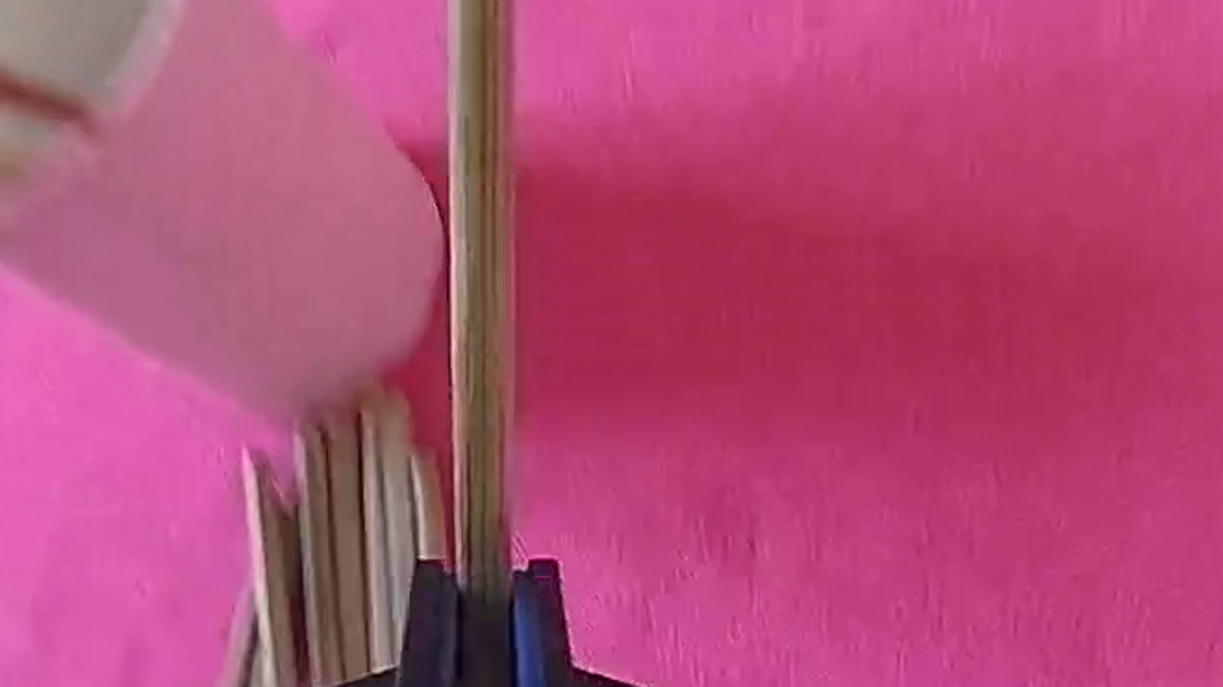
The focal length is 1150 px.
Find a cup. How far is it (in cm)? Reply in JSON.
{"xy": [234, 217], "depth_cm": 21.8}
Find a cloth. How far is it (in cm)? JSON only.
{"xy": [1129, 393], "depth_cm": 19.9}
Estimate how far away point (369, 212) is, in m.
0.249
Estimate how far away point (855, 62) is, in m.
0.256
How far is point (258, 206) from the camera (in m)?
0.221
